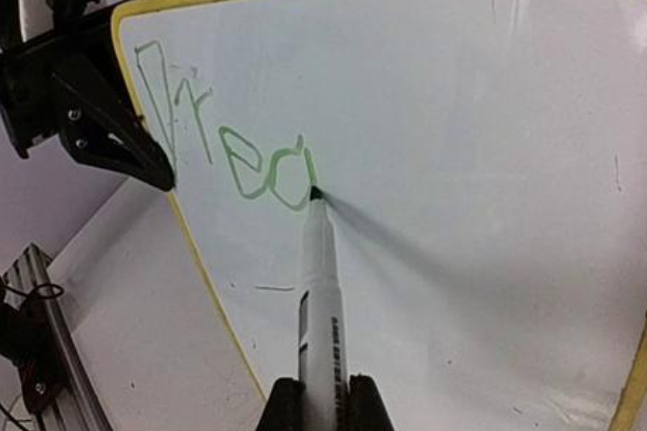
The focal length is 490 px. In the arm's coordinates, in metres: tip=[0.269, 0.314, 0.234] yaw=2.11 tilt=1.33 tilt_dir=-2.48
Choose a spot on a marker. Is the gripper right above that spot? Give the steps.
Marker: at (324, 370)
Going straight down, the gripper lands at: (337, 394)
Error right in the image ≈ 0.003 m
Error up in the image ≈ 0.001 m
Image right, in the arm's axes = (cos(yaw), sin(yaw)) = (cos(2.11), sin(2.11)) = (-0.513, 0.858)
Image up, in the arm's axes = (-sin(yaw), cos(yaw)) = (-0.858, -0.513)
Move = error right · image right + error up · image up = 0.003 · (-0.513, 0.858) + 0.001 · (-0.858, -0.513) = (-0.002, 0.002) m
Goal = tip + move = (0.269, 0.314) + (-0.002, 0.002) = (0.267, 0.316) m
Distance to move = √((-0.002)² + 0.002²) = 0.003 m
Lined up (within 0.02 m)? 0.003 < 0.02, so yes
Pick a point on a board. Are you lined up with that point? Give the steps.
Board: at (502, 120)
Going straight down, the gripper lands at: (337, 394)
Error right in the image ≈ 0.049 m
Error up in the image ≈ 0.037 m
Image right, in the arm's axes = (cos(yaw), sin(yaw)) = (cos(2.11), sin(2.11)) = (-0.513, 0.858)
Image up, in the arm's axes = (-sin(yaw), cos(yaw)) = (-0.858, -0.513)
Move = error right · image right + error up · image up = 0.049 · (-0.513, 0.858) + 0.037 · (-0.858, -0.513) = (-0.057, 0.023) m
Goal = tip + move = (0.269, 0.314) + (-0.057, 0.023) = (0.212, 0.337) m
Distance to move = √((-0.057)² + 0.023²) = 0.061 m
Lined up (within 0.02 m)? 0.061 ≥ 0.02, so no
